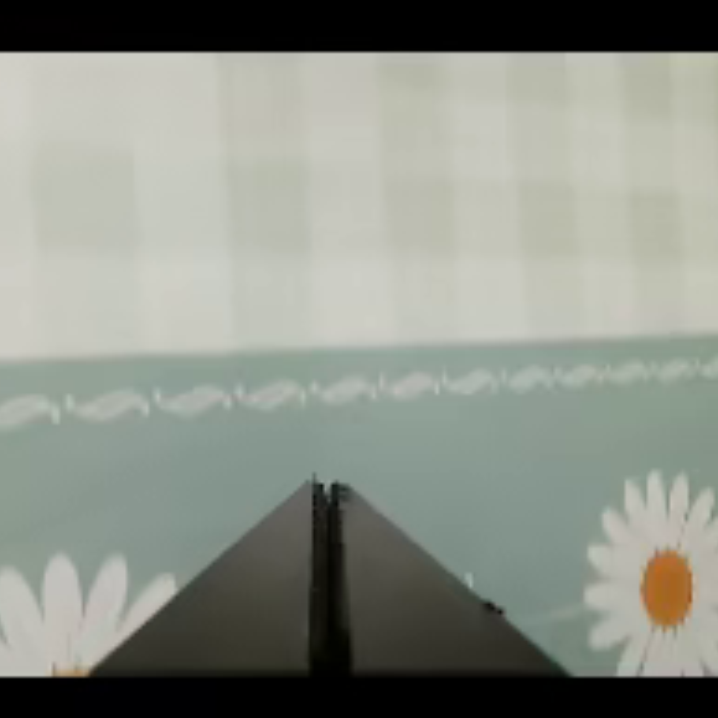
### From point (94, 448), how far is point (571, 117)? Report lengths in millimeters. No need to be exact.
300 mm

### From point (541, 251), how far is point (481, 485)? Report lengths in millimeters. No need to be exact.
124 mm

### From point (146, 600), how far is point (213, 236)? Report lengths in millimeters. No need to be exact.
149 mm

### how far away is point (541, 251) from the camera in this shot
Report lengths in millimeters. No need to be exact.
458 mm

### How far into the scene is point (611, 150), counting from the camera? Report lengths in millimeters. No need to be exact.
489 mm

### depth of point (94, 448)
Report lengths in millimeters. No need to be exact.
338 mm

